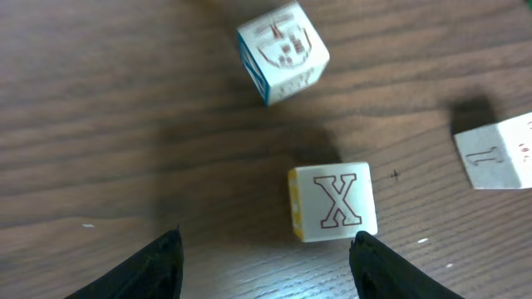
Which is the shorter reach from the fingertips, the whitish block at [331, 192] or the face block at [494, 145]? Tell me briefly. closer: the whitish block
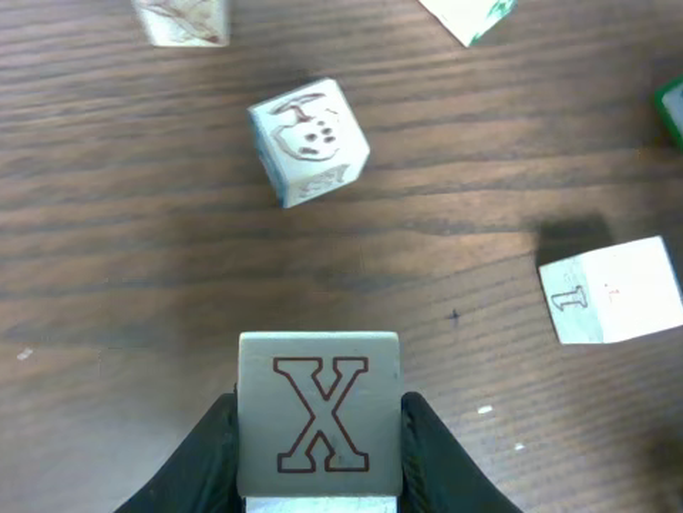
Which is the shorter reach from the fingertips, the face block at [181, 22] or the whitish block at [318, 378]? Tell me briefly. closer: the whitish block
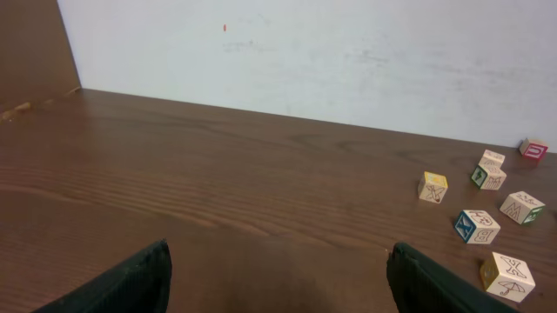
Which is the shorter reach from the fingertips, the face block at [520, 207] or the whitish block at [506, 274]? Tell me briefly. closer: the whitish block
